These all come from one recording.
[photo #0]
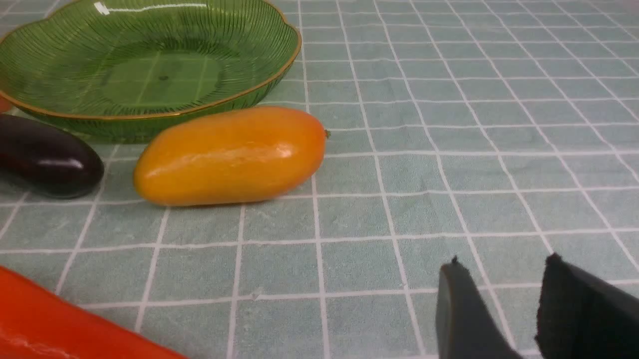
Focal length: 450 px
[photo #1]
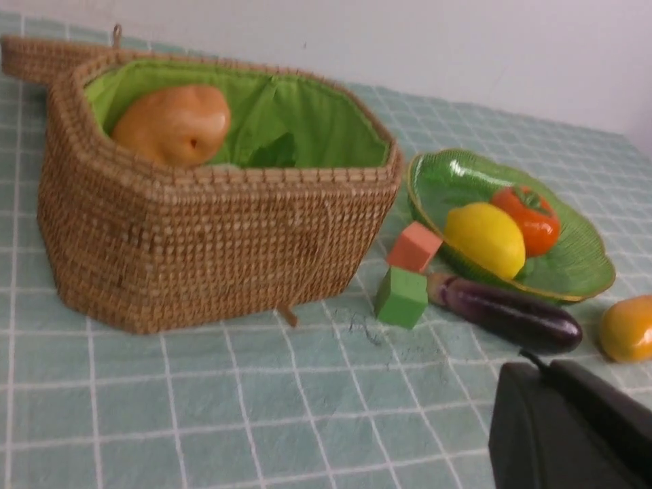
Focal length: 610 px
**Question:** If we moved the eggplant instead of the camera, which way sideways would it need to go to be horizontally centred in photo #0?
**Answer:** right

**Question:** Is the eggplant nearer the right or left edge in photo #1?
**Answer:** right

